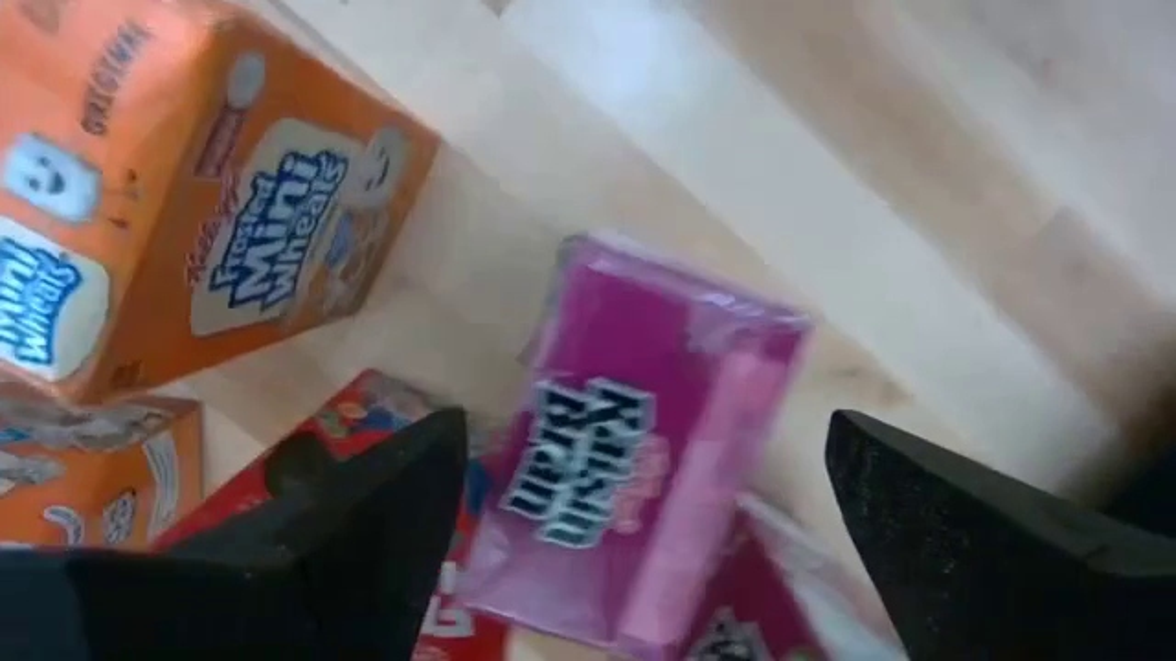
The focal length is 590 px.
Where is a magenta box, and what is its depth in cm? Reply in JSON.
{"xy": [664, 364], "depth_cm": 10.2}
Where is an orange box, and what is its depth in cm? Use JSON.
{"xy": [214, 173], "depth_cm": 10.1}
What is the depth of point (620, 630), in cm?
10.8
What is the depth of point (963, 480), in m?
0.075
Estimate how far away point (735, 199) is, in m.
0.206
